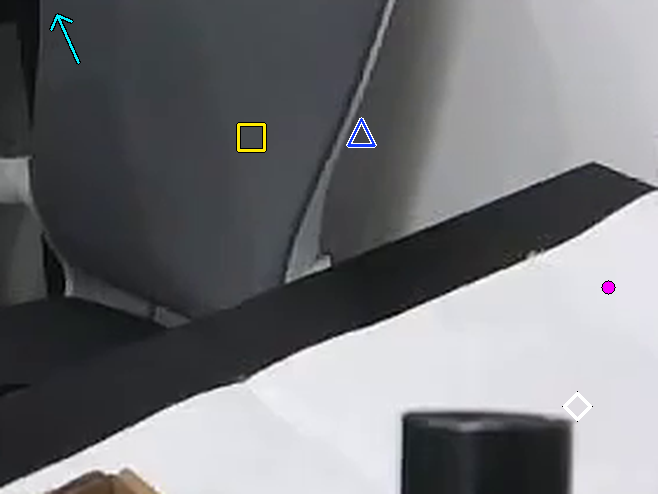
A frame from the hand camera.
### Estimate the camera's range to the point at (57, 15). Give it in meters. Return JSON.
{"result_m": 1.125}

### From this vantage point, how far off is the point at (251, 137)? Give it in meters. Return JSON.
{"result_m": 0.939}

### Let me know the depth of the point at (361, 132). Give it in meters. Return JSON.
{"result_m": 1.052}

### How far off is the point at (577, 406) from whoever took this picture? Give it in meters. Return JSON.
{"result_m": 0.568}

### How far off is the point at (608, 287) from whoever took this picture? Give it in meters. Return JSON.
{"result_m": 0.674}

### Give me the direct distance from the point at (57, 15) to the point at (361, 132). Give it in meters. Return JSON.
{"result_m": 0.307}

